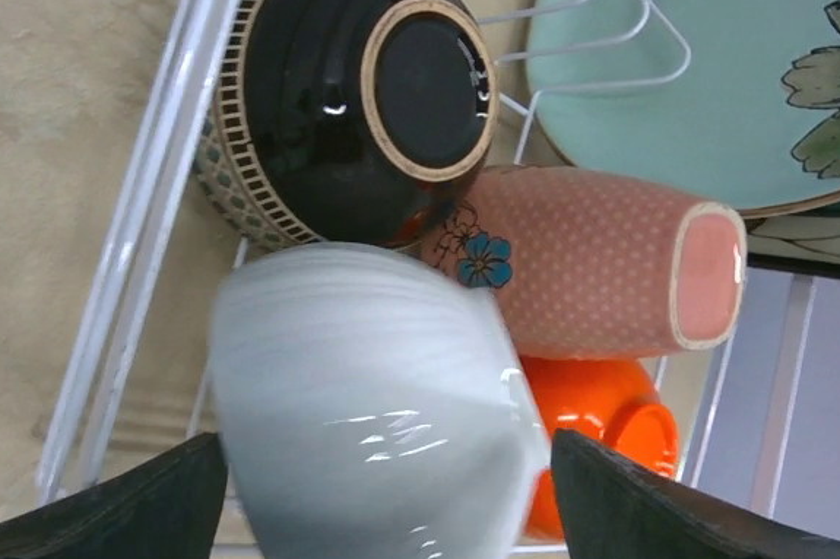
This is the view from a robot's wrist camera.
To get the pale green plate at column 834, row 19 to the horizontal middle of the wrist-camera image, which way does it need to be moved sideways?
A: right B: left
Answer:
B
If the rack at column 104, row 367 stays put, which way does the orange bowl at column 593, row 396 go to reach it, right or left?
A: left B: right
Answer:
A
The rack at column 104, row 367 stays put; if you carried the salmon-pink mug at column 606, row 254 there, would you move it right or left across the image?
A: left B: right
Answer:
A
